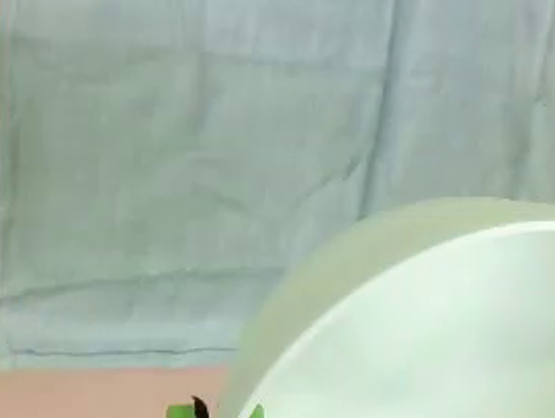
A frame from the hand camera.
The camera's distance to the point at 515,46 comes out to 40.4 cm.
The estimated depth of the point at 283,175 from the camera is 39.4 cm.
The point at 101,173 has a depth from the camera of 36.8 cm.
In this photo, of the point at 289,39 and the point at 543,382, the one closer to the camera is the point at 543,382.
Between the point at 101,173 and the point at 265,148, the distance is 8.5 cm.
The point at 265,148 appears at a camera distance of 38.7 cm.
